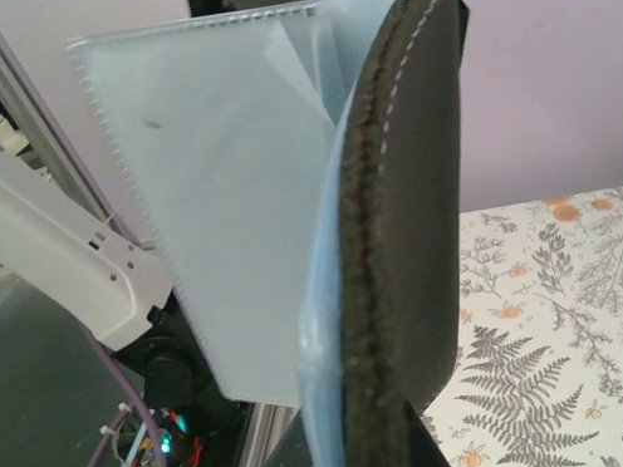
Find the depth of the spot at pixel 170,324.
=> 40.5cm.
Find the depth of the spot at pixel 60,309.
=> 75.1cm.
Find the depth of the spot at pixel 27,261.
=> 37.7cm.
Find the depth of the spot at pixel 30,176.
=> 37.8cm.
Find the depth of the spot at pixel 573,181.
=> 63.9cm.
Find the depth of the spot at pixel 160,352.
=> 41.1cm.
